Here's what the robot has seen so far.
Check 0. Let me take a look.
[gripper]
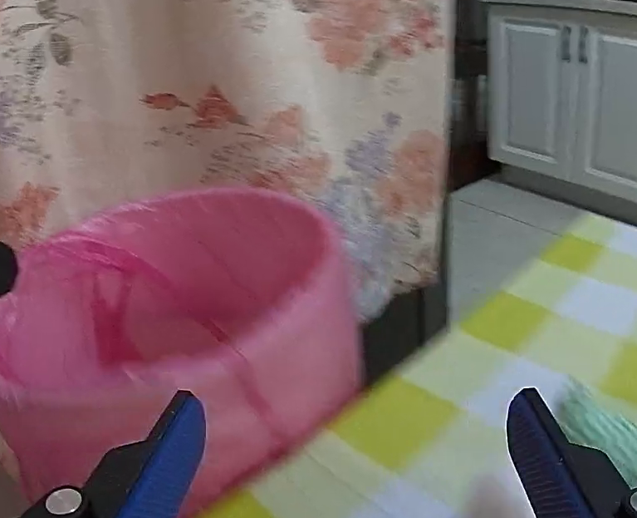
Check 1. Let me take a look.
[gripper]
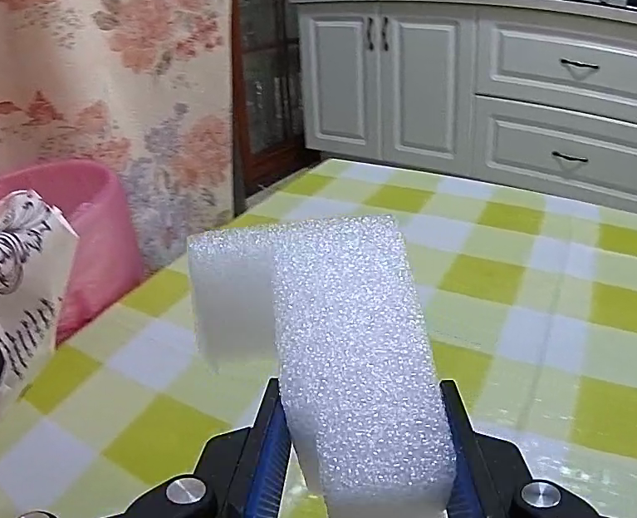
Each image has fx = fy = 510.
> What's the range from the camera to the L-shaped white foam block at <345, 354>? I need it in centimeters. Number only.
11.2
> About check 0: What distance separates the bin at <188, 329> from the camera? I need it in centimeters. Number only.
43.2
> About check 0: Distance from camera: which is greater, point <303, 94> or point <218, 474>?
point <303, 94>
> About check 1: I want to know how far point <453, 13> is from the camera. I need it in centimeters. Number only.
161.3
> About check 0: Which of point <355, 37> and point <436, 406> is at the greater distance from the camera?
point <355, 37>
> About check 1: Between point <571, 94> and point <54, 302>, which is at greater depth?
point <571, 94>
